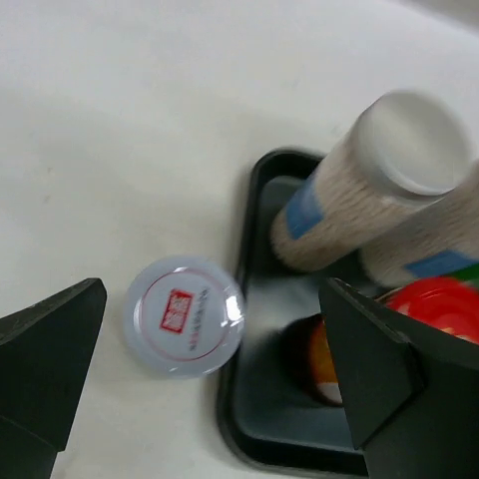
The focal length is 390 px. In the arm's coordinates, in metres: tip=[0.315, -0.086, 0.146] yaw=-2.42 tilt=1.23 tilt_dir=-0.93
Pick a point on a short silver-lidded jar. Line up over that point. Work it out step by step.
Short silver-lidded jar: pixel (183, 314)
Where the gripper would land: (192, 309)
Gap right in the image ≈ -0.005 m
Gap up in the image ≈ -0.002 m
Image right, in the arm's axes = (cos(yaw), sin(yaw)) = (cos(-2.42), sin(-2.42)) = (-0.751, -0.661)
Image up, in the arm's axes = (-sin(yaw), cos(yaw)) = (0.661, -0.751)
Move = gap right × image right + gap up × image up = -0.005 × (-0.751, -0.661) + (-0.002) × (0.661, -0.751) = (0.002, 0.005) m
Goal = tip + move = (0.315, -0.086) + (0.002, 0.005) = (0.317, -0.081) m
Length of the move = √(0.002² + 0.005²) = 0.005 m
Already lined up (within 0.02 m)? 0.005 < 0.02, so yes
